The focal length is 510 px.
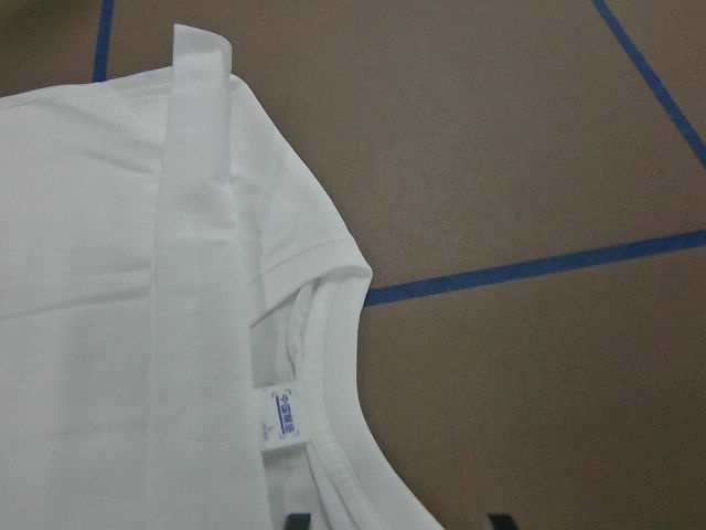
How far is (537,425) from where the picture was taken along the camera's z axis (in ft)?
0.811

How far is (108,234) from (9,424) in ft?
0.381

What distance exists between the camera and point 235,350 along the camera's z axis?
0.265m

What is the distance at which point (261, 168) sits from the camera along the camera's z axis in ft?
1.053

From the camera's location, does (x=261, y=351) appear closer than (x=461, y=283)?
Yes

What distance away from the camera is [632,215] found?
30.8cm

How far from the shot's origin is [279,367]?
25.9cm

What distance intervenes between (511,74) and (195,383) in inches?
11.91

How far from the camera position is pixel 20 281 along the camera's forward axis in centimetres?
29.4

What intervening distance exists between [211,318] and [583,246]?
21.5 centimetres

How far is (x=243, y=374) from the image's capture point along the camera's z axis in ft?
0.846

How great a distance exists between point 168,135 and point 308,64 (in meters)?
0.126

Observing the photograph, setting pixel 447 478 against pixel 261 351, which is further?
pixel 261 351

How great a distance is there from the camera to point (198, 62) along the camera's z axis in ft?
1.160

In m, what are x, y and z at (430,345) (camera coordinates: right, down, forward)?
(0.040, 0.043, 0.269)

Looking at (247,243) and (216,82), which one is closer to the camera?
(247,243)

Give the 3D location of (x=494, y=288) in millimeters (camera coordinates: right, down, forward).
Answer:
(79, 14, 285)

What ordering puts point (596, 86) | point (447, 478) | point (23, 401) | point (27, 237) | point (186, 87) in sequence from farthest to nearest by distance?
point (596, 86)
point (186, 87)
point (27, 237)
point (23, 401)
point (447, 478)

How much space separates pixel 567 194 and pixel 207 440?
0.250 metres

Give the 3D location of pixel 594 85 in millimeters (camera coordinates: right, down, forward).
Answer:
(172, -128, 366)

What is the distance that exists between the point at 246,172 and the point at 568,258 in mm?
200

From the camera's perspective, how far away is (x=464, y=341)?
270 millimetres

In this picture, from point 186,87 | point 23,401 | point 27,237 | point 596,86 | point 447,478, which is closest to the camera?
point 447,478
